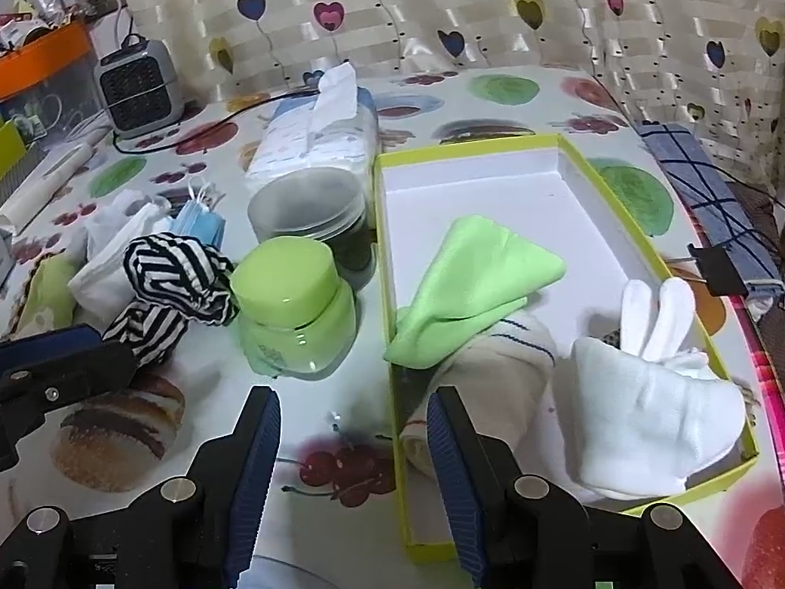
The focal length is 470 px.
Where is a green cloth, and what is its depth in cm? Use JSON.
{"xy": [484, 272], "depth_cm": 18.4}
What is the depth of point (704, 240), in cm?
25.9
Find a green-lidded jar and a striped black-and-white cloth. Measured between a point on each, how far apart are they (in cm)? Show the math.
Green-lidded jar: at (291, 292), depth ≈ 20.8 cm
Striped black-and-white cloth: at (178, 276), depth ≈ 26.8 cm
Difference across the image ≈ 7.8 cm
Depth difference = 26.8 - 20.8 = 6.0 cm
Straight-line distance = √(difference across the image² + depth difference²) = √(7.8² + 6.0²) = 9.8 cm
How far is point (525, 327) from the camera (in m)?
0.185
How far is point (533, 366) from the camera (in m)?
0.175
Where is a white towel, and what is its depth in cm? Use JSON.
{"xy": [501, 371], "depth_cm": 16.8}
